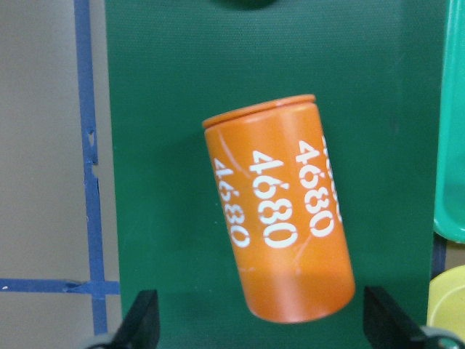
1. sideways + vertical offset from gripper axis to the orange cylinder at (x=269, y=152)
right 0.1 cm, then up 7.0 cm
